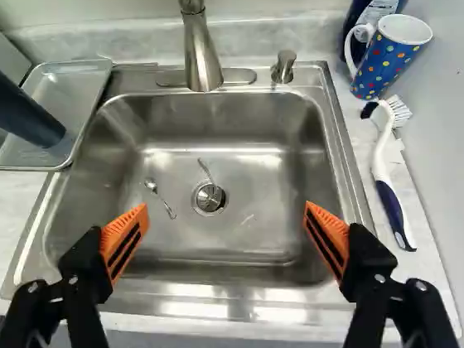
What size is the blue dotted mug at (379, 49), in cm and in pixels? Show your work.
Physical size ≈ 12.3 cm
Edges: (355, 27), (402, 70)
Size in pixels = √((402 − 355)² + (70 − 27)²) = 64 px
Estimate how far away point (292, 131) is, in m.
0.55
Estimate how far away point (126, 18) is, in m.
0.48
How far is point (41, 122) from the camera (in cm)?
39.9
